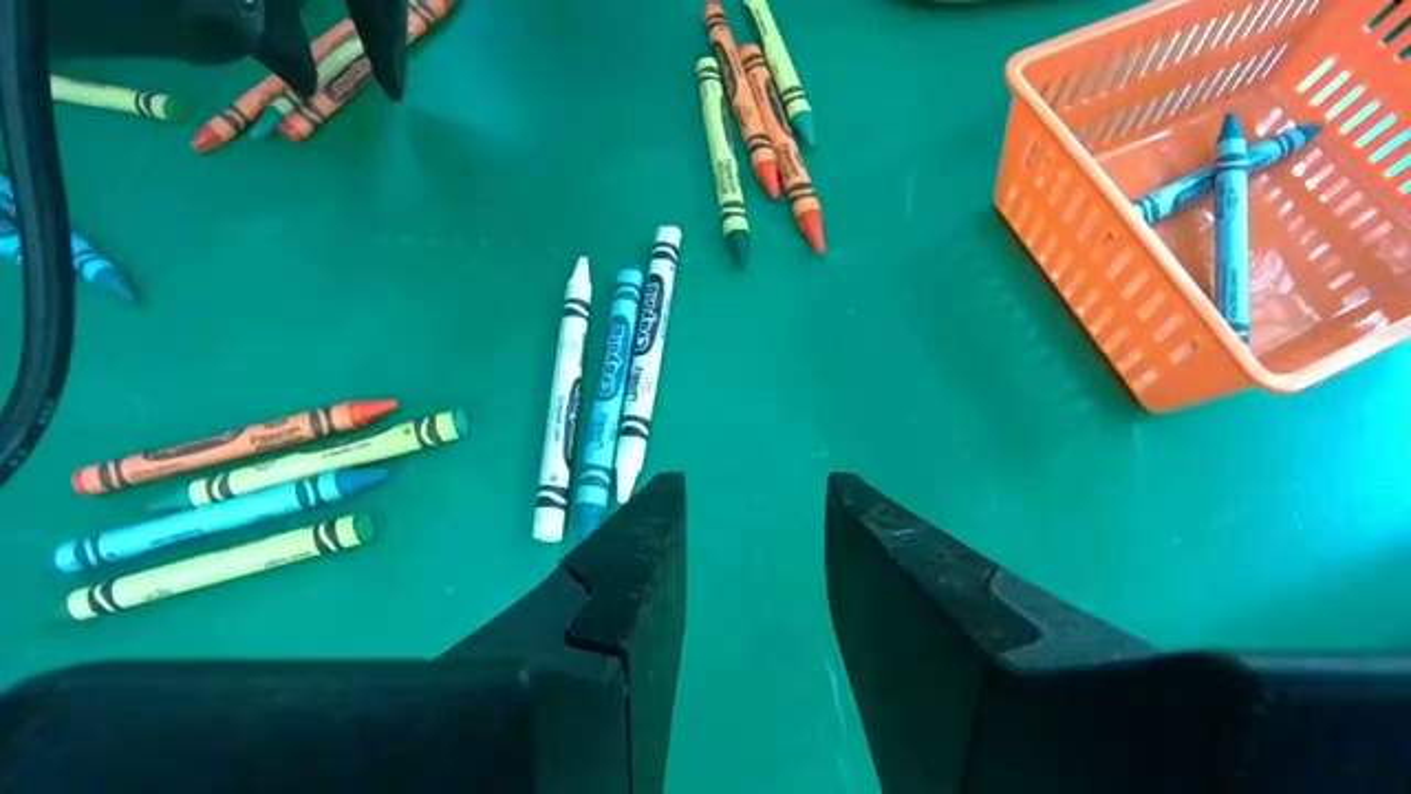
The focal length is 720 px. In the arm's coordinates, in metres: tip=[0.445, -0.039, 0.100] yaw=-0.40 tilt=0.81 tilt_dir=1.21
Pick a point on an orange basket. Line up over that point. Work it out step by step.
Orange basket: pixel (1114, 199)
Going straight down, the gripper lands at: (755, 612)
Error right in the image: about 0.092 m
Error up in the image: about 0.092 m
Image right, in the arm's axes = (cos(yaw), sin(yaw)) = (cos(-0.40), sin(-0.40)) = (0.921, -0.389)
Image up, in the arm's axes = (-sin(yaw), cos(yaw)) = (0.389, 0.921)
Move = error right * image right + error up * image up = 0.092 * (0.921, -0.389) + 0.092 * (0.389, 0.921) = (0.121, 0.049) m
Target = tip + move = (0.445, -0.039) + (0.121, 0.049) = (0.566, 0.010) m
Distance to move = sqrt(0.121^2 + 0.049^2) = 0.131 m
Lined up before moving (within 0.02 m)? 0.131 >= 0.02, so no
